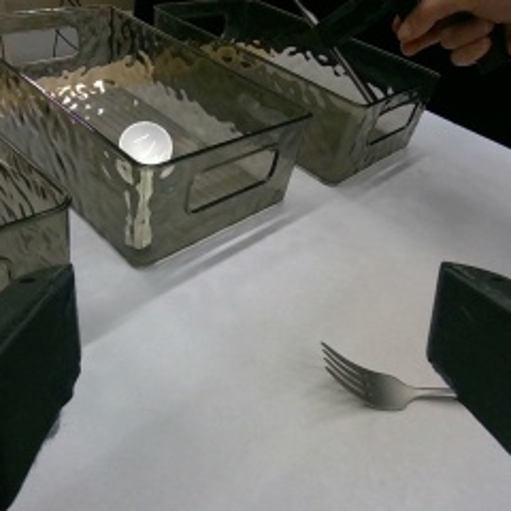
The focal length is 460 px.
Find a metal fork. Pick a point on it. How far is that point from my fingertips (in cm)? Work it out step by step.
Where the fingertips would meet: pixel (258, 286), depth ≈ 11.4 cm
Metal fork: pixel (377, 384), depth ≈ 25.6 cm
Forward = object depth − fingertip depth = 25.6 − 11.4 = 14.2 cm
Right of the fingertips ≈ 7.9 cm
Down from the fingertips ≈ 6.4 cm
Total distance = √(forward² + right² + down²) = √(14.2² + 7.9² + 6.4²) = 17.5 cm
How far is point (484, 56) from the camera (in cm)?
36.1
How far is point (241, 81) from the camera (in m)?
0.37
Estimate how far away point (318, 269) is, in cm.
32.3
